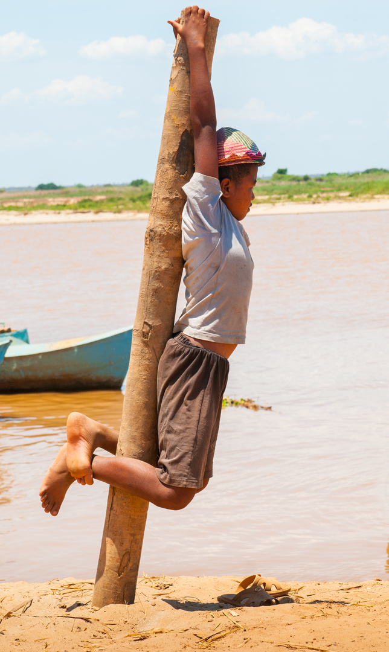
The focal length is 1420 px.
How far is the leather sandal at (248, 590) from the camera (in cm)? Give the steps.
Edge pixels: (217, 600), (276, 600)
Actual span ≈ 25.0 cm
Span in pixels = 276 - 217 = 59 px
Depth = focal length · actual span / span in pixels = 1420 · 25.0 / 59 = 601.7 cm
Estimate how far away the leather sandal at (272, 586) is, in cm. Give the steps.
Edge pixels: (258, 581), (288, 592)
Actual span ≈ 14.4 cm
Span in pixels = √((288 - 258)² + (592 - 581)²) = 32 px
Depth = focal length · actual span / span in pixels = 1420 · 14.4 / 32 = 639.0 cm
